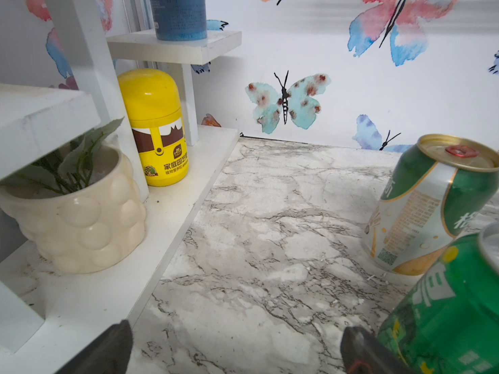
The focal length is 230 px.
Q1. The cream plant pot at pixel column 84, row 227 and the yellow jar at pixel column 149, row 90, which one is more close to the robot fingers? Answer in JSON.
A1. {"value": "cream plant pot"}

Q2. Relative to my fingertips, how far to the side is the bright green can at pixel column 470, row 329 (inches)? Roughly is fine. Answer in JSON. Count right as positive.
A2. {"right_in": 4}

